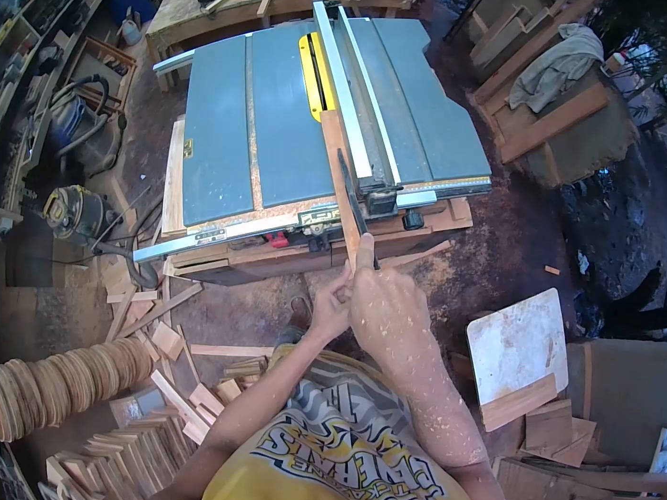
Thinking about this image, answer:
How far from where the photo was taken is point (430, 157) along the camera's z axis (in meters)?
0.578

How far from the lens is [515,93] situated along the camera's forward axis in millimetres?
1304

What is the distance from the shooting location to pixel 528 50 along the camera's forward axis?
105.2cm

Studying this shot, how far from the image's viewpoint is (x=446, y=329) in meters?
1.360

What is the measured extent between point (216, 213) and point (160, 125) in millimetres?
1458

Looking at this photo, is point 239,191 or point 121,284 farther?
point 121,284

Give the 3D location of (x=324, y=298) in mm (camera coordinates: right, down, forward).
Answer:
(-15, 78, 473)

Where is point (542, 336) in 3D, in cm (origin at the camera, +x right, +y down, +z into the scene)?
(87.2, 35.4, 95.8)

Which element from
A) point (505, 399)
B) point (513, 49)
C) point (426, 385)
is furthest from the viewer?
point (513, 49)

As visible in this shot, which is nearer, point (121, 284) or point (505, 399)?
point (505, 399)

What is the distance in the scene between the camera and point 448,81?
1.495m

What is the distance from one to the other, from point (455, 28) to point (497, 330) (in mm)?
1980

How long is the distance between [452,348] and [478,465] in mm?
1213

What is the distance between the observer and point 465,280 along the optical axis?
1395 mm

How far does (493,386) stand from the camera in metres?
0.930

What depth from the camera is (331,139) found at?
557 mm

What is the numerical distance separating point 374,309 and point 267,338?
1.198m

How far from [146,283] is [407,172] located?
52.93 inches

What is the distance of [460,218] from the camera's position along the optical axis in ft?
2.895

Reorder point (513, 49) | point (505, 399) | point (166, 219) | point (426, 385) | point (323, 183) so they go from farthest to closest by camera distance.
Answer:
point (513, 49)
point (505, 399)
point (166, 219)
point (323, 183)
point (426, 385)

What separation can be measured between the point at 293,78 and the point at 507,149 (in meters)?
1.437

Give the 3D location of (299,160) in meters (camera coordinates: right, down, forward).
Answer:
(-0.068, -0.178, 0.566)

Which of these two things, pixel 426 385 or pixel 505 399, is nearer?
pixel 426 385
